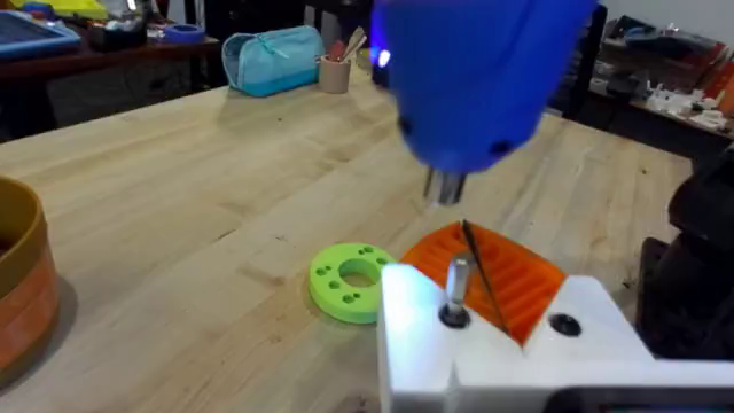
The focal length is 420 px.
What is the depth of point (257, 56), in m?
0.704
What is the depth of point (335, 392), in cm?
30.4
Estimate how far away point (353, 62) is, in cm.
100.6
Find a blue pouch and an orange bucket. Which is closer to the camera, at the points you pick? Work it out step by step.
Blue pouch: at (275, 57), depth ≈ 72.8 cm
Orange bucket: at (17, 286), depth ≈ 26.2 cm
Compare the depths: 26.2 < 72.8
Closer: orange bucket
